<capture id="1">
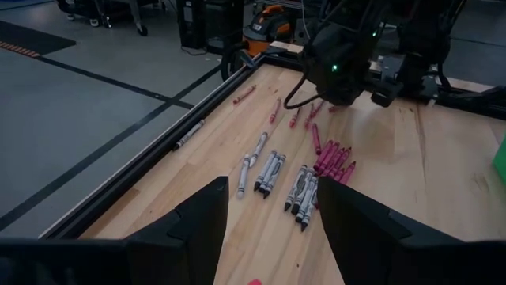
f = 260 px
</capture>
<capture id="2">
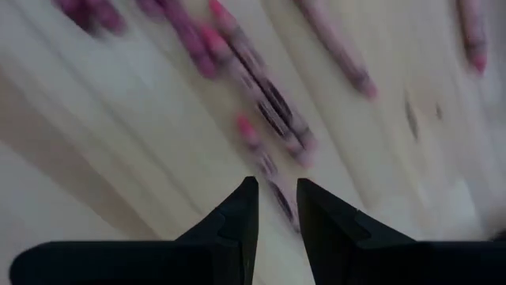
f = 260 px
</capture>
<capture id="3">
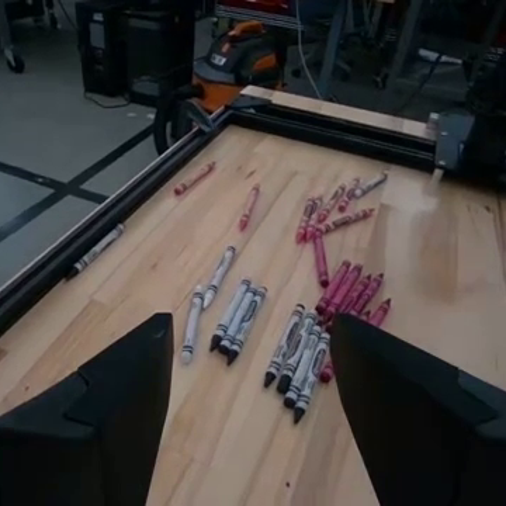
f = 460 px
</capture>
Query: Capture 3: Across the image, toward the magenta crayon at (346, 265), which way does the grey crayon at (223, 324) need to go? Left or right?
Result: right
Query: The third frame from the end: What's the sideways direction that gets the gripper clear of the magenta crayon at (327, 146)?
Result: left
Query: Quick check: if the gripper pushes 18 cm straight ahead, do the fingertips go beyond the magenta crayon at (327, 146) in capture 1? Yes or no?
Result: no
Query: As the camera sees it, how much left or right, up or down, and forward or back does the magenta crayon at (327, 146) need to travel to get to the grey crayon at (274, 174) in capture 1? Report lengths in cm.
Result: 9.3 cm to the left, 4.1 cm down, 4.9 cm back
